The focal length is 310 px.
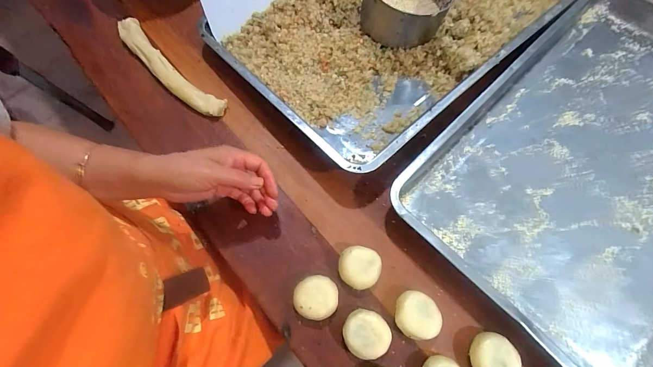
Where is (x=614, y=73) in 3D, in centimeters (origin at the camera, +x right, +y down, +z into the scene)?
(48.8, -18.7, 52.9)

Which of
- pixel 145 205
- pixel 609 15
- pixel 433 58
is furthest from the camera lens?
pixel 609 15

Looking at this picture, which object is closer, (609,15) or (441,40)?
(441,40)

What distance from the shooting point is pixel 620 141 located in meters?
0.485

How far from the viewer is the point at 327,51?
1.713ft

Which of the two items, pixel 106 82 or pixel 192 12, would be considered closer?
pixel 106 82

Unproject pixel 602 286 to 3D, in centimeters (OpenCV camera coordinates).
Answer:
(36.3, 13.6, 41.1)

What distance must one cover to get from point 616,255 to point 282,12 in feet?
2.072

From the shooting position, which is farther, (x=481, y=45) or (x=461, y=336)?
(x=481, y=45)

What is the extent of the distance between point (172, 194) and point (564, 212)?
1.714ft

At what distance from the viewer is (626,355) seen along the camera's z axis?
37.9cm

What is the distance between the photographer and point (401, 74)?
52.6 centimetres

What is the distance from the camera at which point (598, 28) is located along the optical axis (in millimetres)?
564

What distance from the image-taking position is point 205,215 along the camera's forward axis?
1.435ft

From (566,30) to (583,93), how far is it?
0.117 metres

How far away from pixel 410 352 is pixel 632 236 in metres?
0.352

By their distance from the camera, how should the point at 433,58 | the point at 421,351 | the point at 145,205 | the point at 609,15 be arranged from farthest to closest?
the point at 609,15
the point at 433,58
the point at 145,205
the point at 421,351

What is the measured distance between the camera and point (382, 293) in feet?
1.362

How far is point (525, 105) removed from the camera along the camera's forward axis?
51.2cm

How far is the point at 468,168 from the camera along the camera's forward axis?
1.531 feet

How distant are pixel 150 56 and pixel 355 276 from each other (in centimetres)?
47.2

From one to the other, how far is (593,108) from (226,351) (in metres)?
0.669

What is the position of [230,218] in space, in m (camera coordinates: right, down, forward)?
(-0.134, 0.049, 0.436)
